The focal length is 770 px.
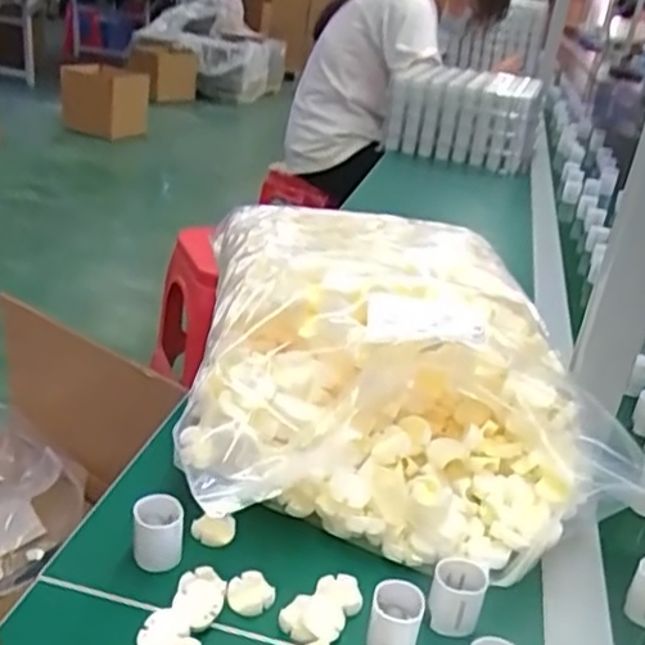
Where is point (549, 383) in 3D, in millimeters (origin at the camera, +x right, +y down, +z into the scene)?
(162, 44, 545)

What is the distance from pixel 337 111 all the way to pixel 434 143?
657mm

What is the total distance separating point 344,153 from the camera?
2130 mm

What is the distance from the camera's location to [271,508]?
1.644ft

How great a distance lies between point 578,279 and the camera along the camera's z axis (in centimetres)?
118.7

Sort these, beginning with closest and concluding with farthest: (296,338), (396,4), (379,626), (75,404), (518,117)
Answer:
(379,626), (296,338), (75,404), (518,117), (396,4)

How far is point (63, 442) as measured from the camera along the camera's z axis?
3.629 ft

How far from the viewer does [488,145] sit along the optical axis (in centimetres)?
155.5

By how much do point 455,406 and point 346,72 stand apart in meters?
1.778

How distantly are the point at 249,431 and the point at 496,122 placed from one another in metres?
1.238

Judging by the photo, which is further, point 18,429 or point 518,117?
point 518,117

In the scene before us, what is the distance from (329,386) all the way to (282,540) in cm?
10.9

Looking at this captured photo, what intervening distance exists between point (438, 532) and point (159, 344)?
4.960 feet

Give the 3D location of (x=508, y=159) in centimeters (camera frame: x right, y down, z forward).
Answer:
(37.8, -32.9, 158.6)

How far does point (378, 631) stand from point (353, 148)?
1.817 meters

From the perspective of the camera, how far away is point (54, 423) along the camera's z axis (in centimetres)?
110.2

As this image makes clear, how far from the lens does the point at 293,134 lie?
7.468 feet

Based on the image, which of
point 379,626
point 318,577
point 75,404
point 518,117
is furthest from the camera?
point 518,117

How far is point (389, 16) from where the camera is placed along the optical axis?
6.958ft

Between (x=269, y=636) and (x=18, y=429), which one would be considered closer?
(x=269, y=636)

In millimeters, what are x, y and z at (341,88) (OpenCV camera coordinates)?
(51, -645, 2165)

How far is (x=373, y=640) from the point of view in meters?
0.409

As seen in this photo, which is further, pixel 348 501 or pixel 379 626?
pixel 348 501
